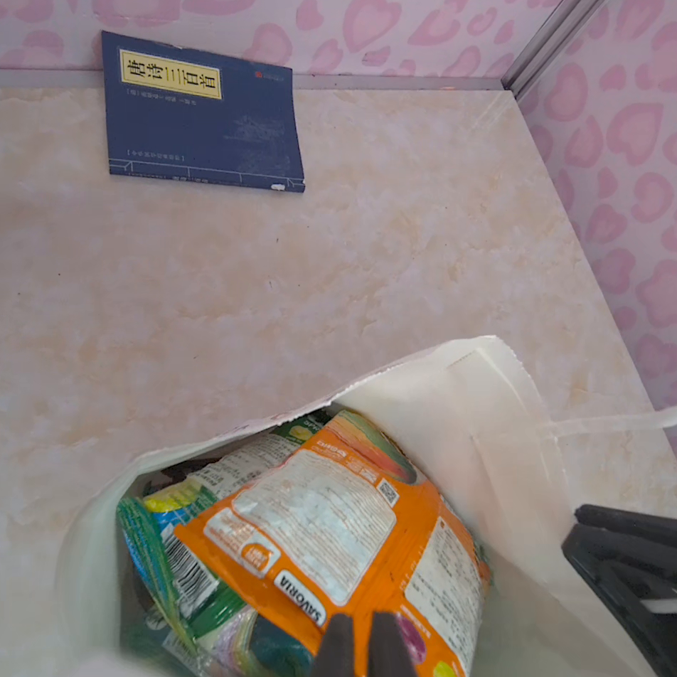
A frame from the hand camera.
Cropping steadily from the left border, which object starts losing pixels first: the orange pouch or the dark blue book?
The dark blue book.
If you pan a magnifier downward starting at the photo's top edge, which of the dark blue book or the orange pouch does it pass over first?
The dark blue book.
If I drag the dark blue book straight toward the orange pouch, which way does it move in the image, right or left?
Right.
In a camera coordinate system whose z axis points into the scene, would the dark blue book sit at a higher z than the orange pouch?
Yes.
